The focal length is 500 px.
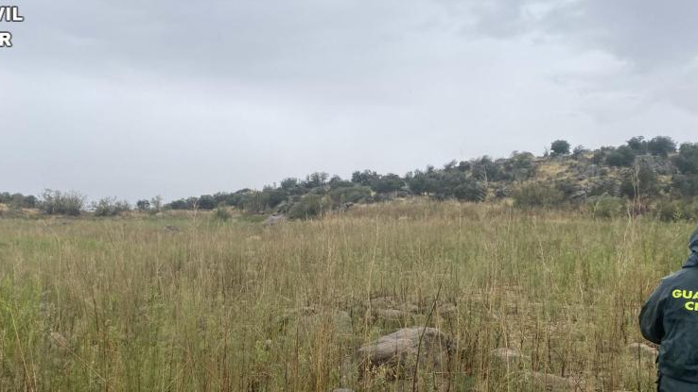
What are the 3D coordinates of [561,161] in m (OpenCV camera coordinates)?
(18.38, -2.93, 45.37)

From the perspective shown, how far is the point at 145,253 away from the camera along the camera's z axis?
9847 millimetres

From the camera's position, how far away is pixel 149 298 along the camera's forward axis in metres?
5.37

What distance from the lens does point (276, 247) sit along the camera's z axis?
10.5 meters

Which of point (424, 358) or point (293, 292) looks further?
point (293, 292)

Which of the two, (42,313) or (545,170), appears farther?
(545,170)

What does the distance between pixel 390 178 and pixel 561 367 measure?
125 feet

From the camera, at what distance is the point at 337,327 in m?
4.19

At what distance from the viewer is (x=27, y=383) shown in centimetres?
244

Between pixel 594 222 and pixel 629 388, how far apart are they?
10.4m

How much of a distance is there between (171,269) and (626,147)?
4243 cm

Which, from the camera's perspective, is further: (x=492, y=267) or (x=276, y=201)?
(x=276, y=201)

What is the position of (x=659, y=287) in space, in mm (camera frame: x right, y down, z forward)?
(1926, 581, 3243)

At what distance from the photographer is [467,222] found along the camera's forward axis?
1457 cm

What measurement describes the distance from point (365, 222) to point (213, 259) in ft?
23.2

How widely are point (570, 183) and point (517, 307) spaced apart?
30.3m

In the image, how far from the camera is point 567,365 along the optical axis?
13.5 feet

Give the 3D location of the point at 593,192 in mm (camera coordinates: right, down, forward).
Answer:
(12905, -125, 27675)

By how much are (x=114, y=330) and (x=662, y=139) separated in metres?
50.2

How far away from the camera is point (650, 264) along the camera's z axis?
664cm

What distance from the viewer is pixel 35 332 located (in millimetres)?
4008

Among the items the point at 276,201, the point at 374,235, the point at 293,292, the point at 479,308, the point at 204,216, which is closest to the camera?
the point at 479,308

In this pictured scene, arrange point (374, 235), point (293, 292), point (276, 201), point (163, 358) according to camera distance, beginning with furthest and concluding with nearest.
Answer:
point (276, 201) → point (374, 235) → point (293, 292) → point (163, 358)
